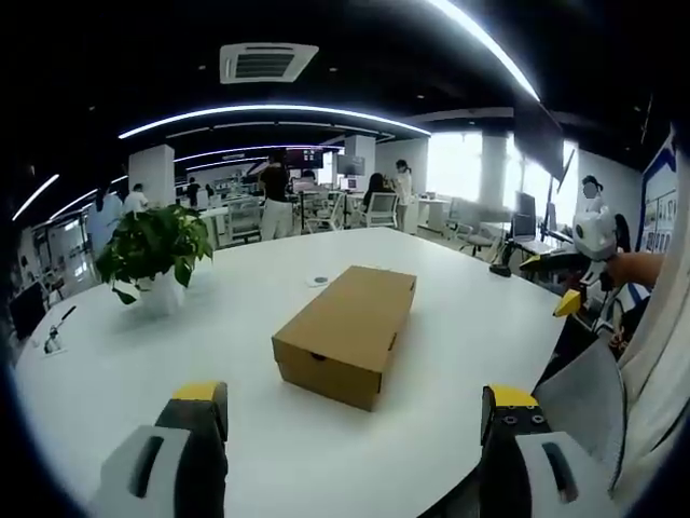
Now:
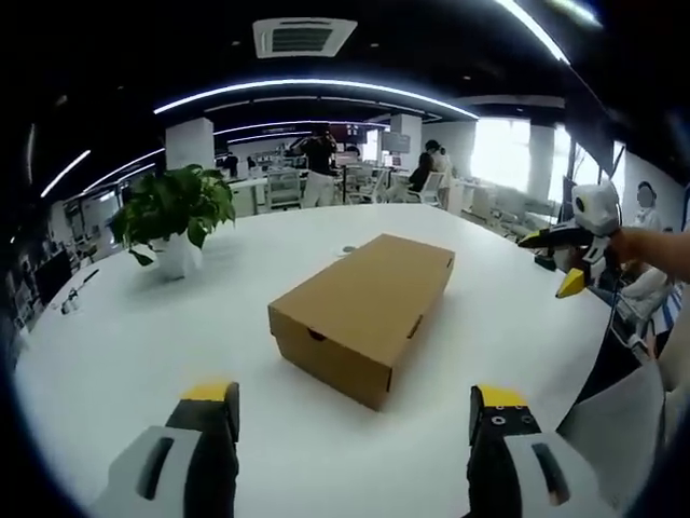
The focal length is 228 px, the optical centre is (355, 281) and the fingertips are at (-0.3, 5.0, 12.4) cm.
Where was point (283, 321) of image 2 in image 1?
[286, 349]
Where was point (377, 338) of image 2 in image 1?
[366, 353]
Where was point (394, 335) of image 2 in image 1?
[377, 349]
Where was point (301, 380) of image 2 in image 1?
[301, 396]
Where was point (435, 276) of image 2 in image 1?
[402, 301]
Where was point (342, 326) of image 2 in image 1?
[337, 348]
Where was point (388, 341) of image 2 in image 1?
[374, 355]
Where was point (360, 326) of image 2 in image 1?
[350, 346]
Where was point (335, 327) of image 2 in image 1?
[332, 349]
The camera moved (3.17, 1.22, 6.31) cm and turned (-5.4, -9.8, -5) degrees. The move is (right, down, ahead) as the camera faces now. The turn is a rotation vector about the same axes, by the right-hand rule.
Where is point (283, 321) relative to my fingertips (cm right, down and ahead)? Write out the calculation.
In image 1: (286, 349)
Lens distortion: small
With the camera's turn undone = (286, 349) rotated by (5.4, 9.8, 5) degrees = (323, 320)
Disparity in x = 323 - 283 = 40 px
Pixels from centre = 323 - 355 = -32 px
Depth = (focal length * move right - pixels from centre * move ahead) / disparity = (228 * 3.17 - (-32) * 6.31) / 40 = (722.76 - (-201.92)) / 40 = 924.68 / 40 = 23.1 cm
Right of the camera ~ -7.7 cm
Down from the camera ~ 4.1 cm
From the fingertips = (right, down, depth) - fingertips = (-7.7, 4.1, 23.1) - (-0.3, 5.0, 12.4) = (-7.4, -0.9, 10.7) cm
Would the fingertips close on that exact spot? no
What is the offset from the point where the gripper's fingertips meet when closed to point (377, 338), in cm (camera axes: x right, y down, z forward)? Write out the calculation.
In image 1: (366, 353)
Lens distortion: too large to triangulate
Depth by eye ~ 20.9 cm
Right of the camera = (x - centre x) * depth / focal length = (377 - 355) * 20.9 / 228 = 2.0 cm
Down from the camera = (y - centre y) * depth / focal length = (338 - 281) * 20.9 / 228 = 5.2 cm
From the fingertips = (right, down, depth) - fingertips = (2.0, 5.2, 20.9) - (-0.3, 5.0, 12.4) = (2.3, 0.2, 8.5) cm
Would the fingertips close on that exact spot? no
